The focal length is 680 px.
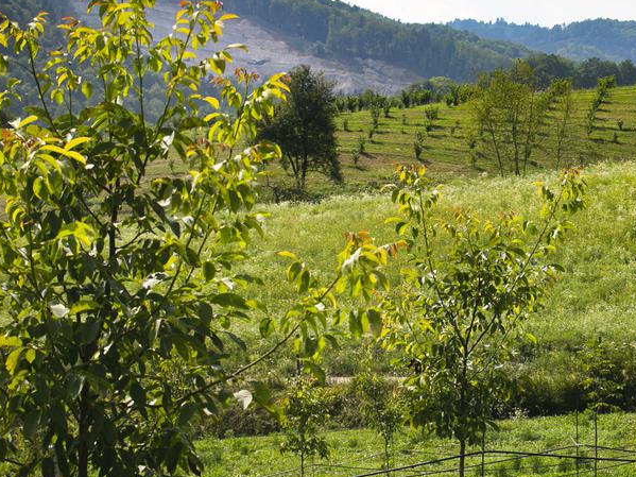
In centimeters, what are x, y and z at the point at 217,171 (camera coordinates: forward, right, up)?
(479, -69, 47)

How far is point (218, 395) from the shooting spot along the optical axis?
4951mm

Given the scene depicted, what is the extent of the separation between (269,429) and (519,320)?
43.8 feet

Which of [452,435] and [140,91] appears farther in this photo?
[452,435]

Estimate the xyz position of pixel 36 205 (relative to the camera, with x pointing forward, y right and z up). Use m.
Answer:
(5.19, -2.03, 0.25)

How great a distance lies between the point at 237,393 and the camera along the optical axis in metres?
4.90

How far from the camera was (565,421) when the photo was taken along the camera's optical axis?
1821cm

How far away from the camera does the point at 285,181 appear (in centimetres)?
6876

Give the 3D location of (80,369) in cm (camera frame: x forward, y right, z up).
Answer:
(422, -139, -77)

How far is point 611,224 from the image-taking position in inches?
1433

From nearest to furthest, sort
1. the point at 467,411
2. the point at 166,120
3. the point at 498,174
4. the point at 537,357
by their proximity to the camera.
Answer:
the point at 166,120, the point at 467,411, the point at 537,357, the point at 498,174

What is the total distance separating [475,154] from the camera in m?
77.3

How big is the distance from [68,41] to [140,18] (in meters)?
0.67

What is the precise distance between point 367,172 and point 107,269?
68288 millimetres

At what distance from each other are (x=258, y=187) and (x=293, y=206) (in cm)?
4667

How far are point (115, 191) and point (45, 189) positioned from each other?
0.78 metres

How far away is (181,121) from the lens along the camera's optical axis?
5218 millimetres

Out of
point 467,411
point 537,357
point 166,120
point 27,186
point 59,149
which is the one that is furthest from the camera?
point 537,357

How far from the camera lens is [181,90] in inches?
222

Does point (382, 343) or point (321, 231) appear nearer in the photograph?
point (382, 343)

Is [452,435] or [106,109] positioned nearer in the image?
[106,109]

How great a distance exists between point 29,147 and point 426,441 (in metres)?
15.4

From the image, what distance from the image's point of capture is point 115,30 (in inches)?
221
